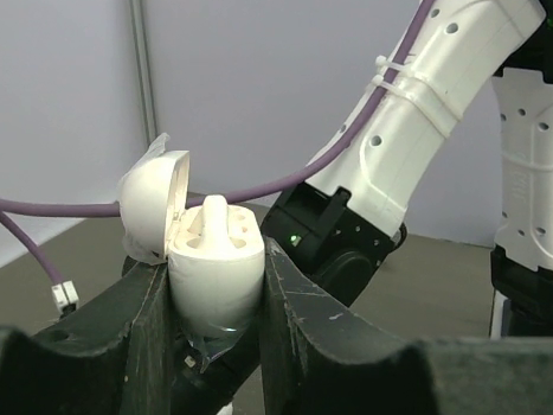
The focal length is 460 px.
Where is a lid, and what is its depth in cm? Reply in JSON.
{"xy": [154, 189], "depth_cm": 10.9}
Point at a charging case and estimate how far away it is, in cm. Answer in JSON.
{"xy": [210, 242], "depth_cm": 10.9}
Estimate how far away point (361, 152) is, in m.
0.301
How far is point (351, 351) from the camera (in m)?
0.065
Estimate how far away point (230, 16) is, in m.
0.890
